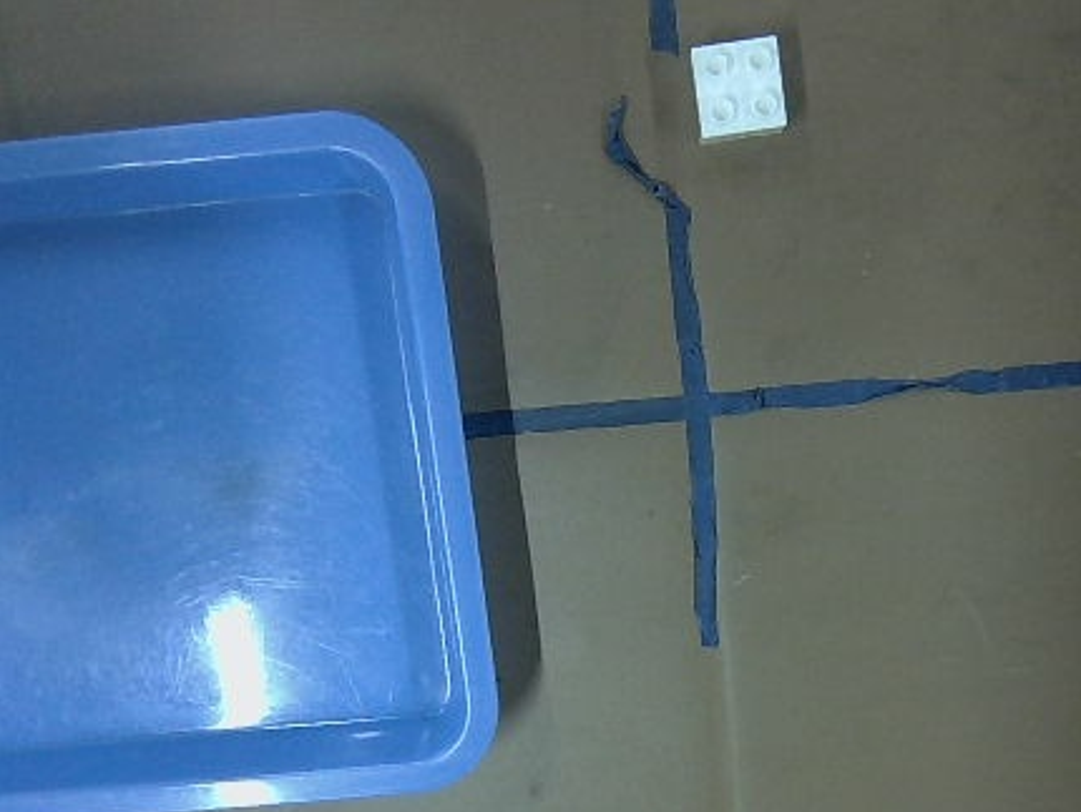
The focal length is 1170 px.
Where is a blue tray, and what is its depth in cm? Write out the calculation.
Position in the image: (182, 566)
Edges: (131, 132), (190, 808)
Size in pixels = sqrt((190 - 131)**2 + (808 - 132)**2) = 679 px
Real size ~ 26.2 cm
Depth = focal length * real size / size in pixels = 1170 * 26.2 / 679 = 45.1 cm
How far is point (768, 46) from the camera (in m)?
0.422
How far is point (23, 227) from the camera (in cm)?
45.3
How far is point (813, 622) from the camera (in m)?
0.489
